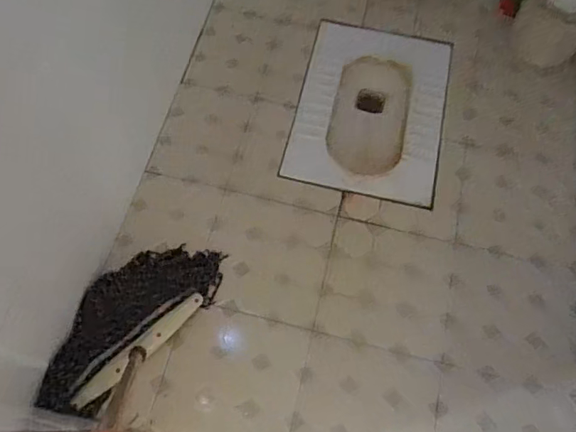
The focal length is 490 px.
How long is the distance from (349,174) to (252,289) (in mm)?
406

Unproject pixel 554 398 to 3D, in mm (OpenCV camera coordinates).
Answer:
(584, 400, 1069)

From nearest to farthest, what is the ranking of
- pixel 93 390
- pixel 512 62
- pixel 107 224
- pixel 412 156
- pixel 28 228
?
pixel 28 228, pixel 93 390, pixel 107 224, pixel 412 156, pixel 512 62

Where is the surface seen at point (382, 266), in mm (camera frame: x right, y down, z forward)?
(233, 126, 1202)

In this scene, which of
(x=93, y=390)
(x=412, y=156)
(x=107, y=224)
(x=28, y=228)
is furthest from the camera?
(x=412, y=156)

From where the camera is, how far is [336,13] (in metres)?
1.639

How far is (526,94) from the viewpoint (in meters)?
1.433

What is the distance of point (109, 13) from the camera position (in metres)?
1.056

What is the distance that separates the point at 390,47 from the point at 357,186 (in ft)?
1.618

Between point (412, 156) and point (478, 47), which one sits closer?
point (412, 156)

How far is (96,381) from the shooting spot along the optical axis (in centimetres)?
102.6

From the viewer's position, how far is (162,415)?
1032 millimetres

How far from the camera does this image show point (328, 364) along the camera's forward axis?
1073 mm

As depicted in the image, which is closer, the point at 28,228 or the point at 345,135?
the point at 28,228

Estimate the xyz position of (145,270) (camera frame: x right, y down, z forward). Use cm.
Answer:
(-33.3, 12.7, 113.0)

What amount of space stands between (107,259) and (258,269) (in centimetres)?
36.9

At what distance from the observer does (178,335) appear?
107.7 cm

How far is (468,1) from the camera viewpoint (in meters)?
1.512

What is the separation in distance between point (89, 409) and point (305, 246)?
0.590 meters

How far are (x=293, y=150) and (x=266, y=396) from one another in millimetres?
638

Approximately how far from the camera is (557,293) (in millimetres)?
1162

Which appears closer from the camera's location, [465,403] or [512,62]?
[465,403]

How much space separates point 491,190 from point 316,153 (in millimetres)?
525
